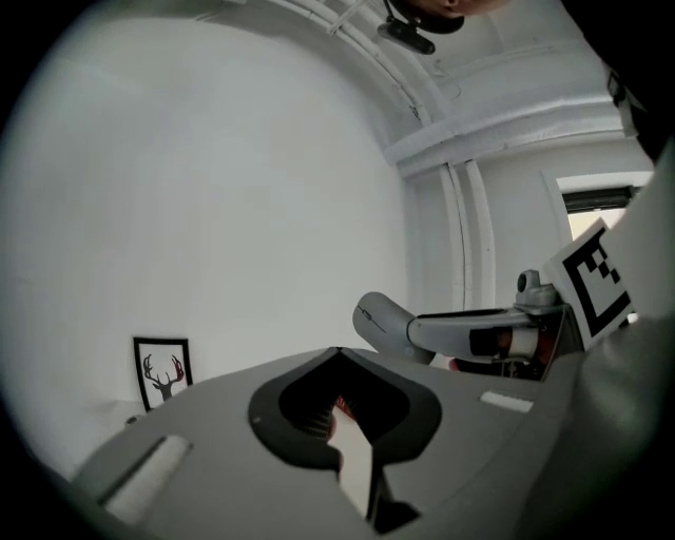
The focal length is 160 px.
(1) Of the spot at pixel (274, 344) and the spot at pixel (399, 288), is the latter farther from the camera? True or false?
Solution: true
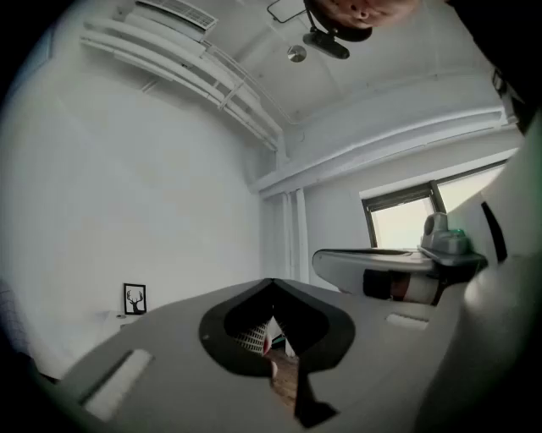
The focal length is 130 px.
(2) Of the spot at pixel (236, 118) and the spot at pixel (320, 123), is the latter farther from the camera? True or false?
Solution: true
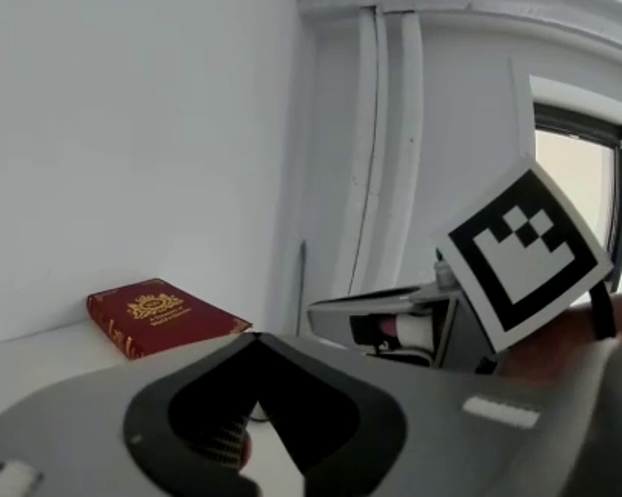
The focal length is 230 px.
(3) Of the spot at pixel (294, 291) and the spot at pixel (108, 57), is the latter farther from the camera? True or false?
Solution: false
